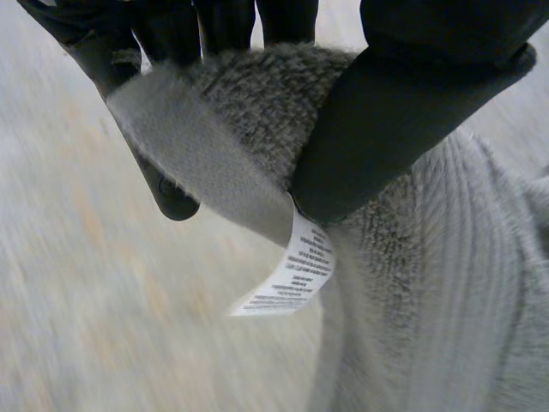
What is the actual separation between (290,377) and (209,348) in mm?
128

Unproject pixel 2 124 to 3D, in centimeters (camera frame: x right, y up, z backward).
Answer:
(-44.8, 13.8, -54.7)

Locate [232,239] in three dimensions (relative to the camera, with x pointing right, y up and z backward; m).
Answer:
(-0.069, -0.050, -0.547)

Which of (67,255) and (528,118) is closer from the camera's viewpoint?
(67,255)

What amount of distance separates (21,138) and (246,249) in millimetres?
410

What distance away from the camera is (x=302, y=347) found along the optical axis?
20.28 inches

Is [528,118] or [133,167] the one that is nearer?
[133,167]

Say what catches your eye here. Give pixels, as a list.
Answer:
- white label (292, 275)

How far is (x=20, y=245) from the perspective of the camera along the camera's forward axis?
1.645 feet

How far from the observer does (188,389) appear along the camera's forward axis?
1.568 feet

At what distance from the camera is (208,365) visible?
0.490m

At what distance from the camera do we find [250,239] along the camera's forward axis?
55.0cm

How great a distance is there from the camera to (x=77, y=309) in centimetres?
48.8

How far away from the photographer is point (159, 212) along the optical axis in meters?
0.544

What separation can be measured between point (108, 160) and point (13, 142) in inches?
6.02

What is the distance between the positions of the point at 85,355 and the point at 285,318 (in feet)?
0.955

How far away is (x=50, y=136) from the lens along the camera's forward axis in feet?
1.814
